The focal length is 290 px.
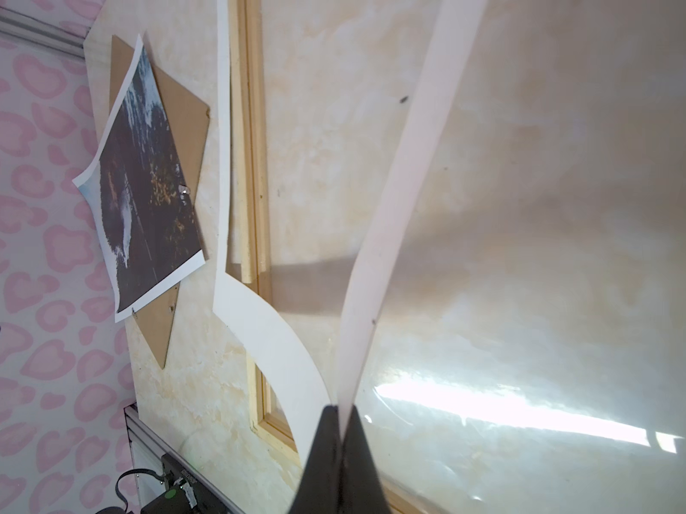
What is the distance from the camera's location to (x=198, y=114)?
32.4 centimetres

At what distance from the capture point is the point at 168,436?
1.650 feet

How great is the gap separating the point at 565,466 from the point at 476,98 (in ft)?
0.627

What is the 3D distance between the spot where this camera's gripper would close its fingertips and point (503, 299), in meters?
0.119

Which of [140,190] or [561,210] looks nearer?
[561,210]

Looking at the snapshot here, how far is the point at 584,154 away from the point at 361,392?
0.201 m

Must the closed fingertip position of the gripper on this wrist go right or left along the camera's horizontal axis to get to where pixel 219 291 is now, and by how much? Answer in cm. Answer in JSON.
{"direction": "left", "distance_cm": 14.6}

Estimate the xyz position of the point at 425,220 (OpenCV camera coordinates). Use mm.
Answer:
(52, -21, 184)

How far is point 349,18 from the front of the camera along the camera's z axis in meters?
0.199

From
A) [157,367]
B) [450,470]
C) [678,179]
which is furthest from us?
[157,367]

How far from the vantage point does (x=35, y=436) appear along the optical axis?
536mm

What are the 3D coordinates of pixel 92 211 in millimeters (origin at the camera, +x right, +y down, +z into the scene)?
(-534, -91, 602)

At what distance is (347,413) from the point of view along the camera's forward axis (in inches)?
3.39

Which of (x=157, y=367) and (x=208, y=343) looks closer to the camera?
(x=208, y=343)

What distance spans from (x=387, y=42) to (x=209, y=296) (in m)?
0.318

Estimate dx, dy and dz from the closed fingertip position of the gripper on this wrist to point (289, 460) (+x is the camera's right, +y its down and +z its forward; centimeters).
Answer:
(-5.4, 15.0, 20.8)

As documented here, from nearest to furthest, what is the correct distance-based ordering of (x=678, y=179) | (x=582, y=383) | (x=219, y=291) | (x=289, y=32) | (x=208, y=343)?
(x=678, y=179) < (x=582, y=383) < (x=289, y=32) < (x=219, y=291) < (x=208, y=343)

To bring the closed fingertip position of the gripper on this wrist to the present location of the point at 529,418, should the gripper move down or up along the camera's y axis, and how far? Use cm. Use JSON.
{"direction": "down", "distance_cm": 3.3}

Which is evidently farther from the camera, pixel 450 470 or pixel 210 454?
pixel 210 454

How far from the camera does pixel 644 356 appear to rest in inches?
5.21

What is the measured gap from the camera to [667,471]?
0.433 ft

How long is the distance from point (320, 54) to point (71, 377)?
0.750m

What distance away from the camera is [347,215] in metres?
0.220

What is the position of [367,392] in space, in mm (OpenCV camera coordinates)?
(19, 100, 228)

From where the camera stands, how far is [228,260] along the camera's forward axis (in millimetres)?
324

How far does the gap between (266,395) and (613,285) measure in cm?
29.1

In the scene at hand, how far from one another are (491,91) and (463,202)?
5.5 cm
